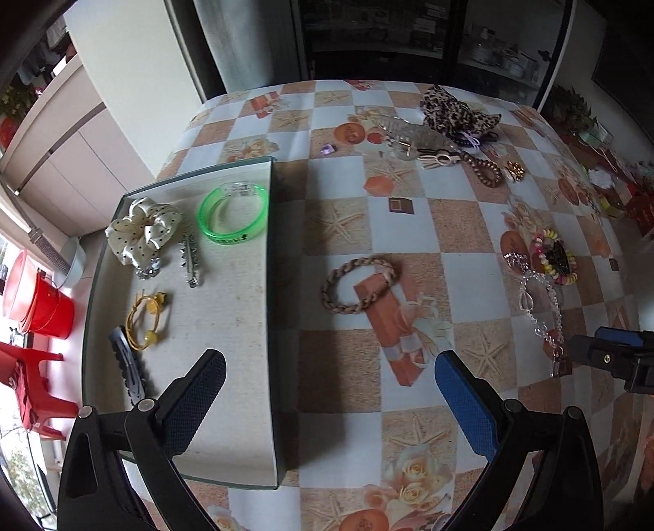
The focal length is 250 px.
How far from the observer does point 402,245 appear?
8.68 inches

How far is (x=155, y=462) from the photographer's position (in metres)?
0.040

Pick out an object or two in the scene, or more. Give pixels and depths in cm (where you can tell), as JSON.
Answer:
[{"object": "black clip", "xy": [129, 368], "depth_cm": 17.3}, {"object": "silver clip", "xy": [190, 262], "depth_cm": 21.2}, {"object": "yellow hair tie", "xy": [147, 315]}, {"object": "leopard scrunchie", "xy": [454, 108], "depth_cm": 25.1}, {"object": "braided bracelet", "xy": [360, 284]}, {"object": "bucket", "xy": [41, 302]}]

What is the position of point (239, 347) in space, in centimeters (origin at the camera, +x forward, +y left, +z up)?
(19.0, 7.3, -5.6)

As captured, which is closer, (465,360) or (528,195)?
(465,360)

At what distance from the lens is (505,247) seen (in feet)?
0.702

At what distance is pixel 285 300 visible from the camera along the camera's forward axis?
0.207 metres

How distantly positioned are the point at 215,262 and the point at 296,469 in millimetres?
193

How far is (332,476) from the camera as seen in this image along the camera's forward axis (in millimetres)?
150

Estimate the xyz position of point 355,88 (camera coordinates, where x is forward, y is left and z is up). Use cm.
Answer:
(35.0, -4.6, 33.7)

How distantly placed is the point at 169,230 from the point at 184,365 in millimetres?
128

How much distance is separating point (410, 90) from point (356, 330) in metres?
0.431

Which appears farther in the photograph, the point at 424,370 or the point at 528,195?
the point at 528,195

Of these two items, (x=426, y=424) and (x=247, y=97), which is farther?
(x=247, y=97)

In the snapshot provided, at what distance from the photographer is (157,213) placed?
218mm

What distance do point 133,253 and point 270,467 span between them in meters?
0.237

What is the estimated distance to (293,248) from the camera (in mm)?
226

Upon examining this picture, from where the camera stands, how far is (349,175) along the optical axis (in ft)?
0.844
